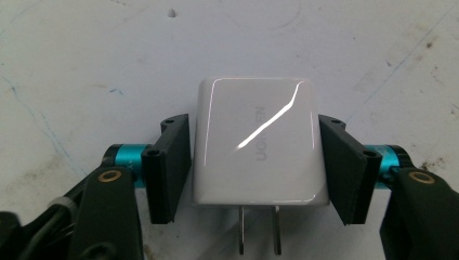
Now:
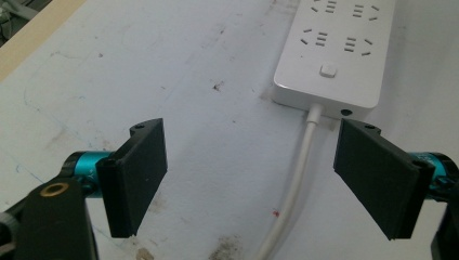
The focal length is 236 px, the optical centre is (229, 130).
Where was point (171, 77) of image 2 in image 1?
[324, 111]
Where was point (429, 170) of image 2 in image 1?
on the gripper
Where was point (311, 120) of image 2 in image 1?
out of view
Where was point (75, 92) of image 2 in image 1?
[103, 75]
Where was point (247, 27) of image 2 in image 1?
out of view
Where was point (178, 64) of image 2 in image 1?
[338, 85]
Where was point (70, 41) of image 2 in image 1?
out of view
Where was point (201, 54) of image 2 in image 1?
[389, 80]
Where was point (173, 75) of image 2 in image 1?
[328, 107]
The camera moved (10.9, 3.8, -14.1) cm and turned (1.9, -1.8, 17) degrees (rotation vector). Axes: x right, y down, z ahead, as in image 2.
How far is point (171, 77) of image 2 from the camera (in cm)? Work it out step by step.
Match in image 1: (324, 111)
Lens distortion: small
Corrected for the turn = (324, 111) rotated by (-1.9, 1.8, -17) degrees = (324, 90)
Parallax in x = 324 − 171 = 153 px
Pixels from centre = 324 − 229 = 95 px
Depth = (focal length × move right − pixels from centre × move ahead) ÷ parallax = (236 × 10.9 − 95 × (-14.1)) ÷ 153 = (2572.4 − (-1339.5)) ÷ 153 = 3911.9 ÷ 153 = 25.6 cm
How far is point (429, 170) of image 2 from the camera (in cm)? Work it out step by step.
Match in image 1: it moves with the camera, so can't triangulate
Depth ≈ 6.7 cm
